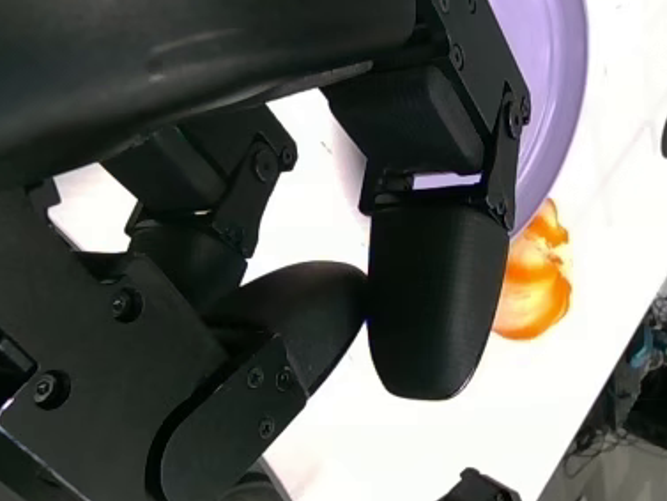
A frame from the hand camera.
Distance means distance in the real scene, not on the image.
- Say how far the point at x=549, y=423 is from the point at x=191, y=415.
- approx. 64.7 centimeters
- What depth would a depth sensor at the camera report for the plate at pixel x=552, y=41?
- approx. 44.3 centimeters
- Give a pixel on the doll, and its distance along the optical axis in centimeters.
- can't see any doll
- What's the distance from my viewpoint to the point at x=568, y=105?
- approx. 46.6 centimeters
